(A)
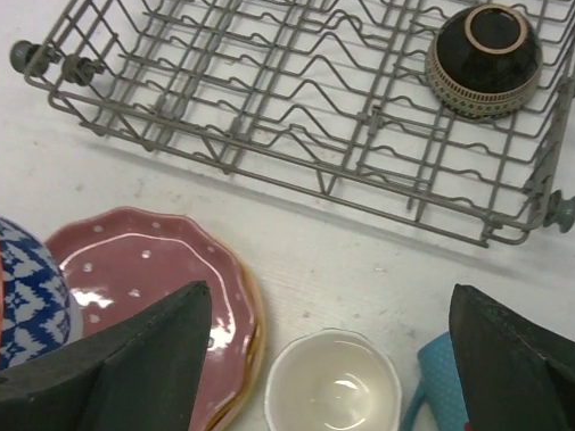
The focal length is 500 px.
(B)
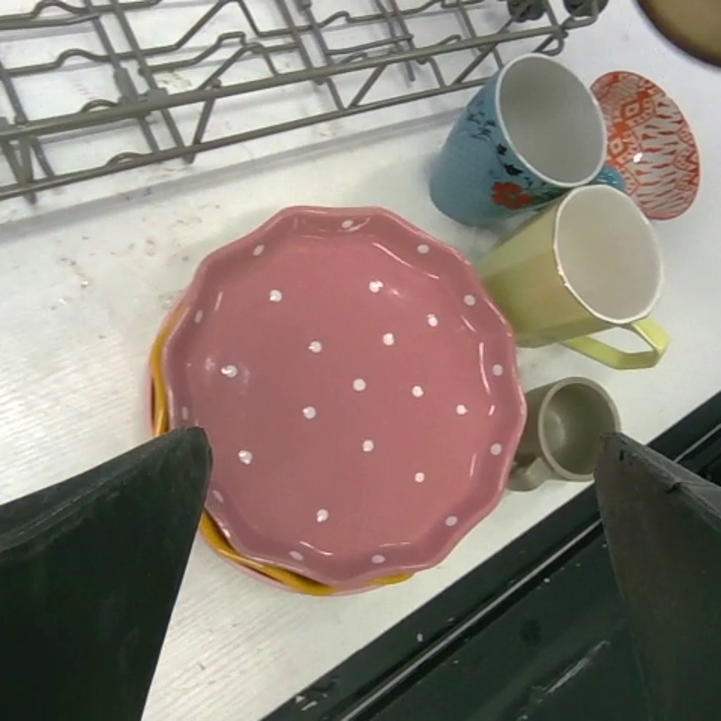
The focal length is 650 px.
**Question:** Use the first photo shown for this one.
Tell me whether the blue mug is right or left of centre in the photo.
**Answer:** right

